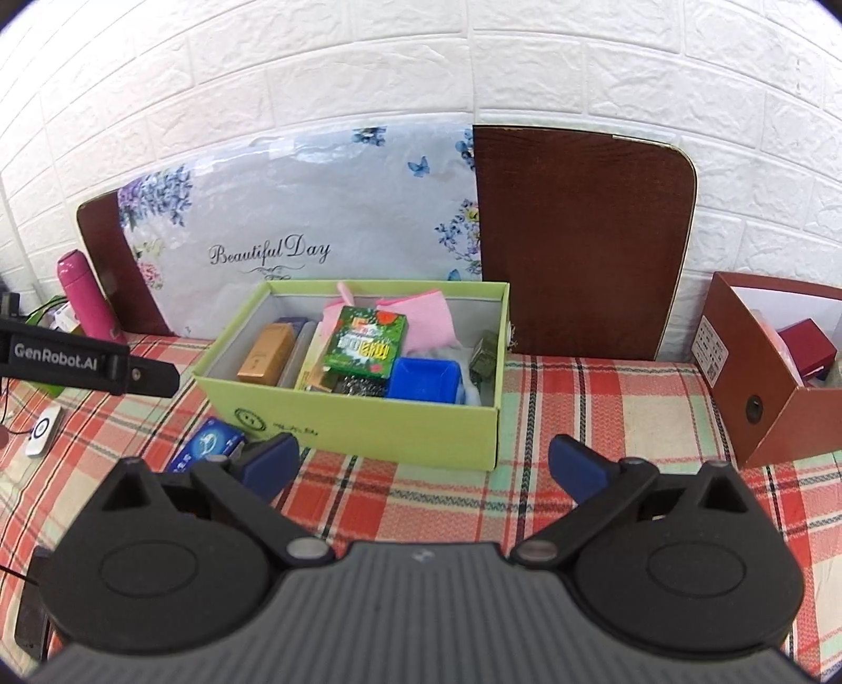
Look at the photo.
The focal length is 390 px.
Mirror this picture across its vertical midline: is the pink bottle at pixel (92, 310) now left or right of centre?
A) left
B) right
B
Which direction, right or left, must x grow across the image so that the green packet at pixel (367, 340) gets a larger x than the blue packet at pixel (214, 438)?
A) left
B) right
B
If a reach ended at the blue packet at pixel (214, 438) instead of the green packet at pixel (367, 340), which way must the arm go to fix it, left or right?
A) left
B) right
B
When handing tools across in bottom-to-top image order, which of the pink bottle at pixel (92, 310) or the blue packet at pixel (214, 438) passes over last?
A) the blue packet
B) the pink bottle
B
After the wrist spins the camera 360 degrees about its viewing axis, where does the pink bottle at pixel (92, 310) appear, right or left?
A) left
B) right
A
